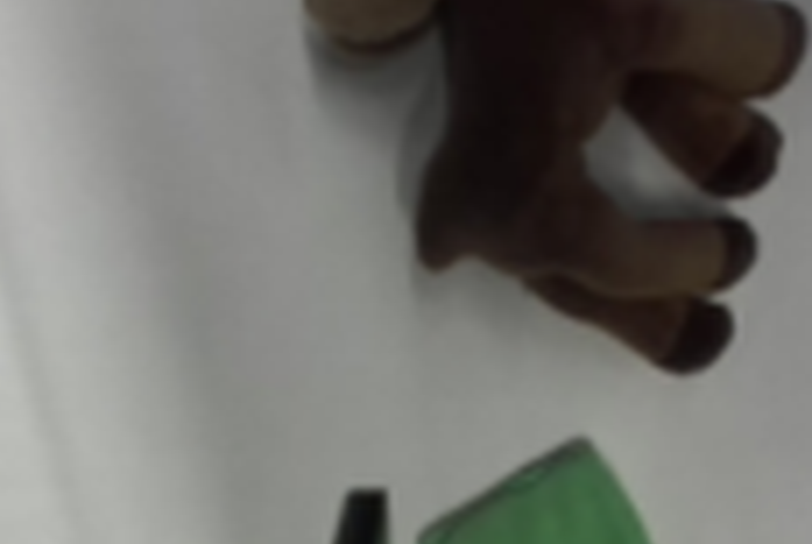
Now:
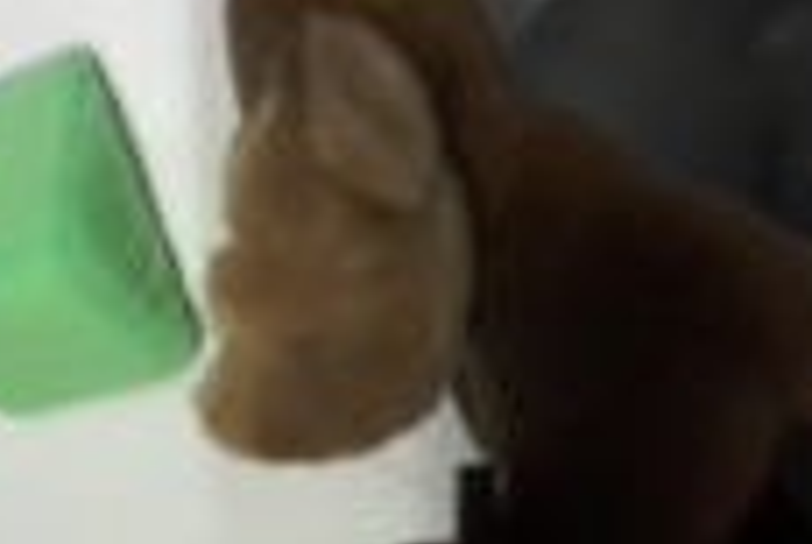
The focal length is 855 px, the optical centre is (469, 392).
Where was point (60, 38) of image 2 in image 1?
[560, 437]
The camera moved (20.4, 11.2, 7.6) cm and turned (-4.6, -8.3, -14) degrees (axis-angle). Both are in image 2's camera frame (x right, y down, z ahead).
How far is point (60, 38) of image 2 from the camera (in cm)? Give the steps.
Match in image 1: (560, 437)
Lens distortion: small
Without the rotation = (560, 437) rotated by (4.6, 8.3, 14) degrees = (681, 406)
Shift in x = 681 - 60 = 621 px
Pixels from centre = 681 - 469 = 212 px
Depth = (focal length × move right - pixels from centre × move ahead) / shift = (855 × 20.4 - 212 × 7.6) / 621 = (17442 - 1611.2) / 621 = 15830.8 / 621 = 25.5 cm
